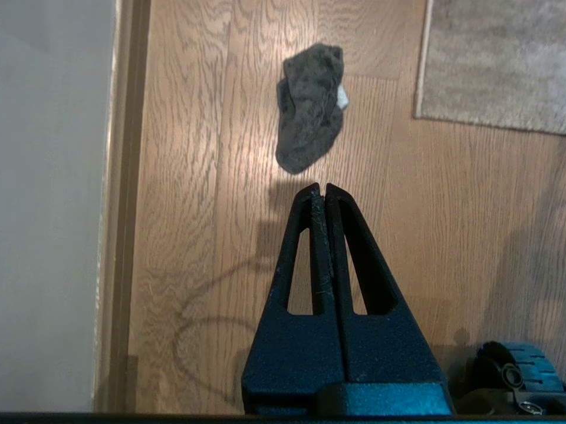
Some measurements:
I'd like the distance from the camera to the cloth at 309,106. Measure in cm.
50.6 centimeters
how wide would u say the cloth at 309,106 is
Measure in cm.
9.6 centimeters
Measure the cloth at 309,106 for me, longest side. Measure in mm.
164 millimeters
